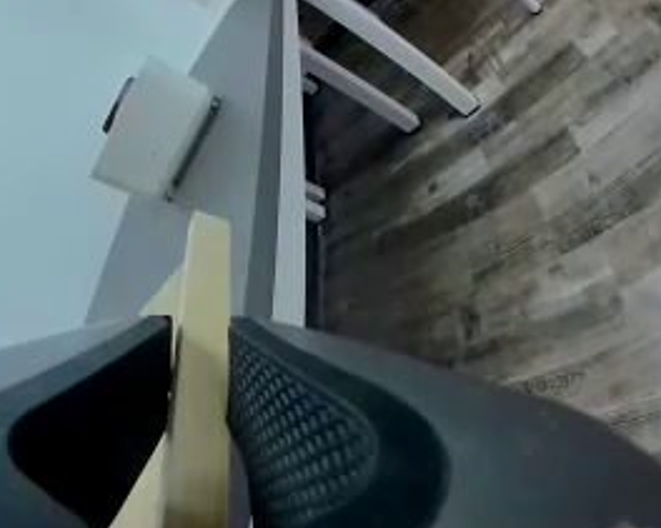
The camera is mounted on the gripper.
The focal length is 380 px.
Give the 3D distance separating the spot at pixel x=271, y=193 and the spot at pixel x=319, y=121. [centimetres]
149.9 cm

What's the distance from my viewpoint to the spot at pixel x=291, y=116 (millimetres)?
382 mm

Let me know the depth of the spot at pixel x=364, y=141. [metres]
1.393 m

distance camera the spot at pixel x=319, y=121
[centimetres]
168.5 cm

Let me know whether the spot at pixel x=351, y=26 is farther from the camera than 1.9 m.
Nope

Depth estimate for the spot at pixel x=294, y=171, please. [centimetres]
35.6 cm

